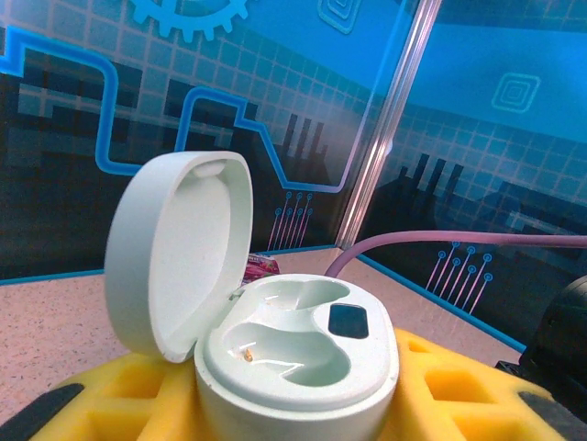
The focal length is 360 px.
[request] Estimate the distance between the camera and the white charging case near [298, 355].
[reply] The depth of the white charging case near [298, 355] is 70 millimetres.
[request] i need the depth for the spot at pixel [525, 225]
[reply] In camera coordinates, the spot at pixel [525, 225] has a depth of 739 millimetres.
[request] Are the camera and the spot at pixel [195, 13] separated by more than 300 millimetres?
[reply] Yes.
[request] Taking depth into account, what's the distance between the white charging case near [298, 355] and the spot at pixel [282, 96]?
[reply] The white charging case near [298, 355] and the spot at pixel [282, 96] sit about 665 millimetres from each other.
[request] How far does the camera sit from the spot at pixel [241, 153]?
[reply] The photo places the spot at pixel [241, 153] at a depth of 651 millimetres.
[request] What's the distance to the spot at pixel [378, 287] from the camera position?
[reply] From the lens, the spot at pixel [378, 287] is about 783 millimetres away.
